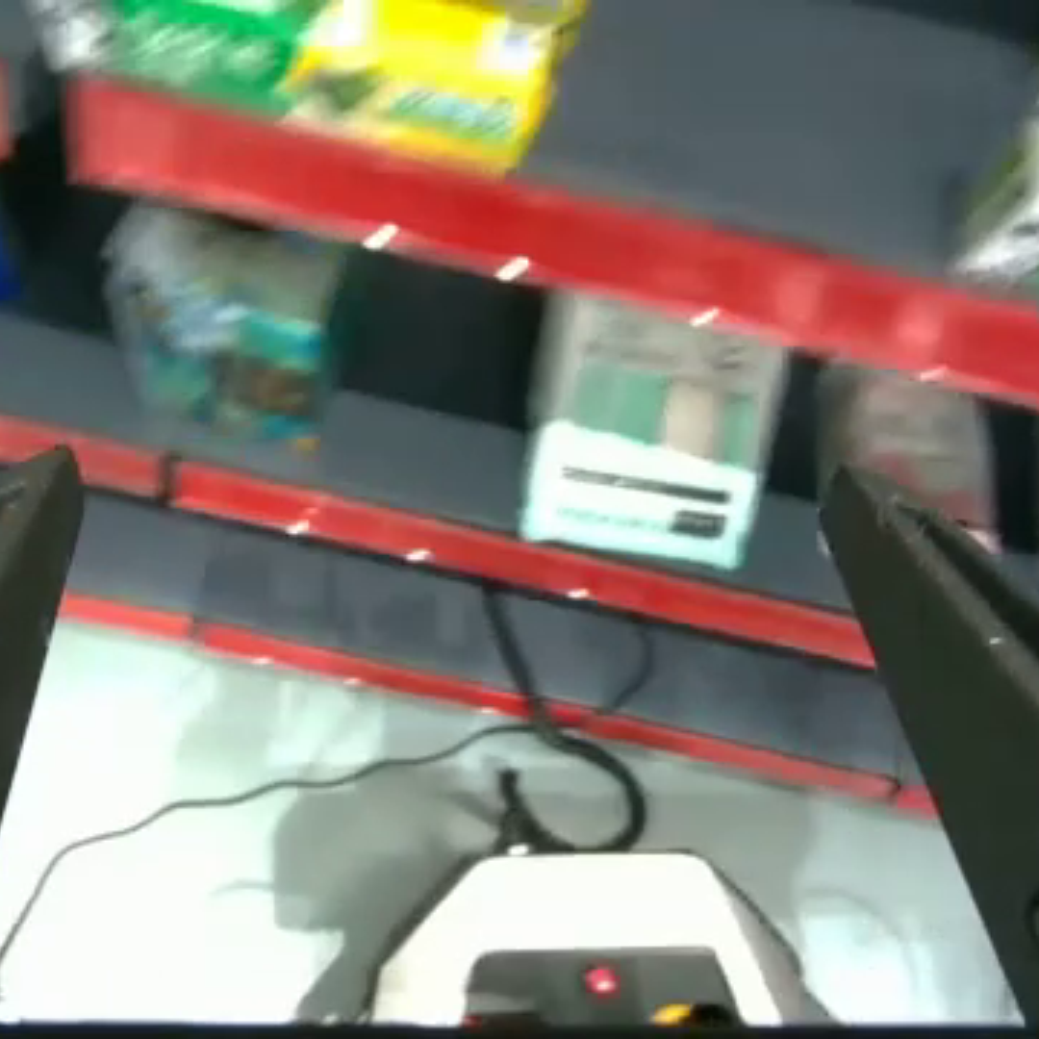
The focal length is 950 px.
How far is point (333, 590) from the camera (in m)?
1.11
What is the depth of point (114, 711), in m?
1.18
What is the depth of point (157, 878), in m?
1.15
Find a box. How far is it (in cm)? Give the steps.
Position in the image: (656, 402)
Opposite edges: (538, 414), (766, 449)
Size in the image = √((766 - 538)² + (449 - 414)²) = 231 px
True size ≈ 18.0 cm
Distance from the camera = focal length · true size / size in the image = 950 · 18.0 / 231 = 74.0 cm
